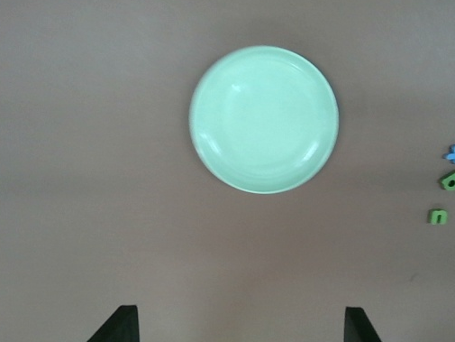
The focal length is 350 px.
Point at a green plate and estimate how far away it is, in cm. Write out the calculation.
Pixel: (265, 111)
Edge pixels: (190, 120), (338, 120)
Size in the image = 338 − 190 = 148 px
Physical size ≈ 20.2 cm
Depth = focal length × physical size / size in the image = 350 × 20.2 / 148 = 47.8 cm
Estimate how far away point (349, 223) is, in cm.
56.0
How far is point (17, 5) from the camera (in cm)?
45.5
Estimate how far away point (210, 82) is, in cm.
46.7
